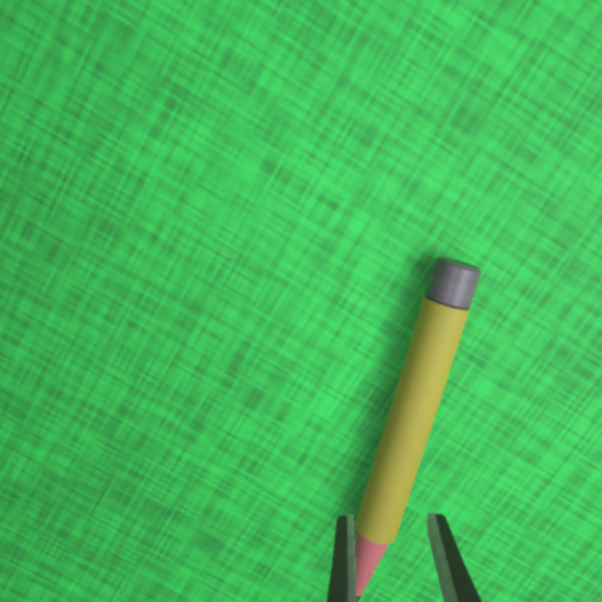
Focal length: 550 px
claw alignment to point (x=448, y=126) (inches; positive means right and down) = (+1, -4)
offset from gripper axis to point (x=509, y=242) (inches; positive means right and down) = (+2, -2)
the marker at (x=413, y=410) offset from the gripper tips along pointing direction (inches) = 2
